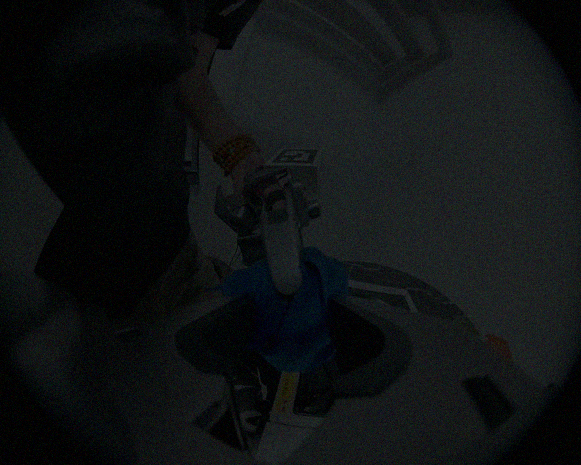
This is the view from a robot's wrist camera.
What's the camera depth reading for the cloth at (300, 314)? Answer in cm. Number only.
8.1
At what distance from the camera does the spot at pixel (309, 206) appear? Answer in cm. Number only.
18.2
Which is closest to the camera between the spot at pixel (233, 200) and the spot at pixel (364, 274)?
spot at pixel (233, 200)
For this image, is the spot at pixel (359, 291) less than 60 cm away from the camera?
Yep
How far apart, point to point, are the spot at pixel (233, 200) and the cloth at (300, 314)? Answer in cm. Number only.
14.0
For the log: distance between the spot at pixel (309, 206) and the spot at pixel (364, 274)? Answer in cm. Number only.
37.7
